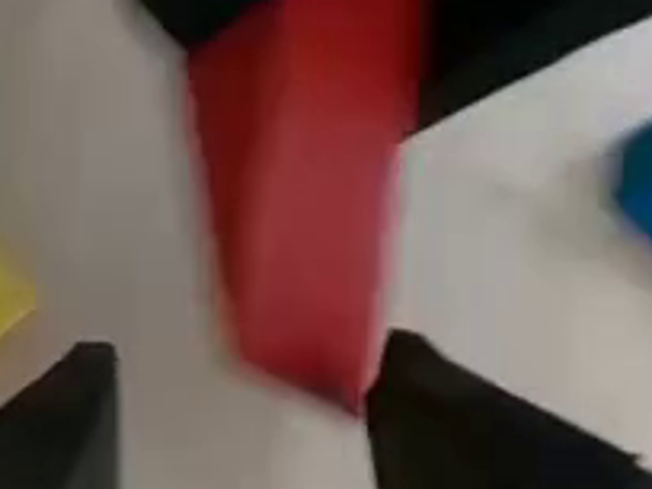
Q1. How far away does the surface at column 17, row 107 sit from the point where this was shot?
A1. 20.4 centimetres

Q2. How far away does the surface at column 580, row 343 sit from the point where this was shot?
A2. 28.6 centimetres

Q3. How far away does the surface at column 186, row 340 sit from the point where this was shot?
A3. 20.8 centimetres

